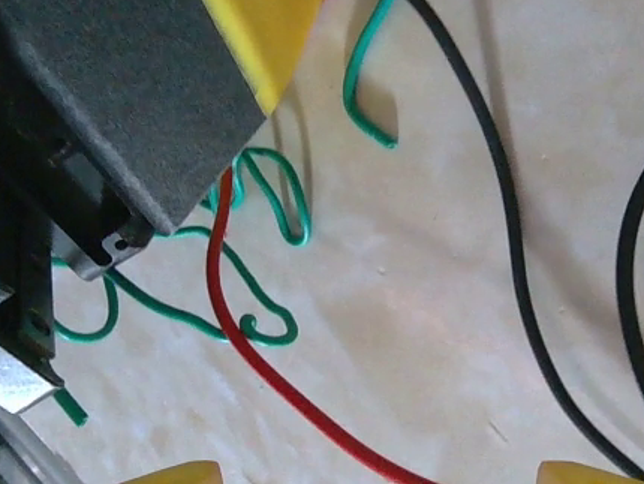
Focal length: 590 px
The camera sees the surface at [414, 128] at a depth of 148 mm.
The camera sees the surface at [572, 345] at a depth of 130 mm.
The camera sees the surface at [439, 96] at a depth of 142 mm.
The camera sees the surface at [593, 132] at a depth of 120 mm.
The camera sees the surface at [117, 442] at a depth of 264 mm.
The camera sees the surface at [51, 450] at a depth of 306 mm.
